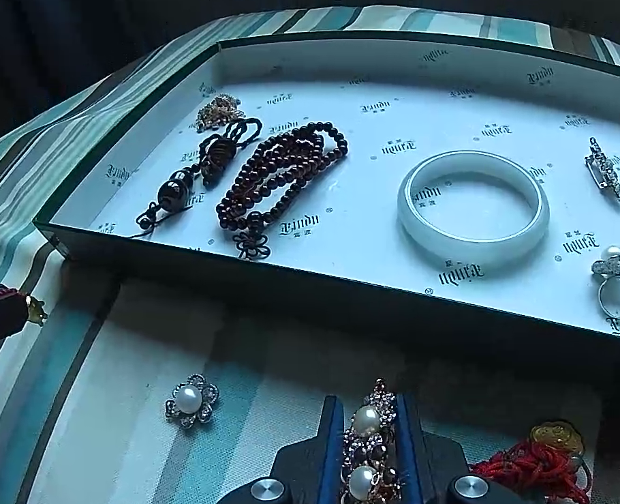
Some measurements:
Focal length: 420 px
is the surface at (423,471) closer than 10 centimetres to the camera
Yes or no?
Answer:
Yes
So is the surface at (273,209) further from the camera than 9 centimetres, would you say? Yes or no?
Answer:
Yes
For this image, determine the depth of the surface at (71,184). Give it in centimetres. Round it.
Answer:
22 centimetres
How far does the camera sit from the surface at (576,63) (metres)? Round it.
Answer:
0.21 metres
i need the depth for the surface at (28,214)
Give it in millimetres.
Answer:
284 millimetres
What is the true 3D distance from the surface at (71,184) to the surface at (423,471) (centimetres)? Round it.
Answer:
24 centimetres
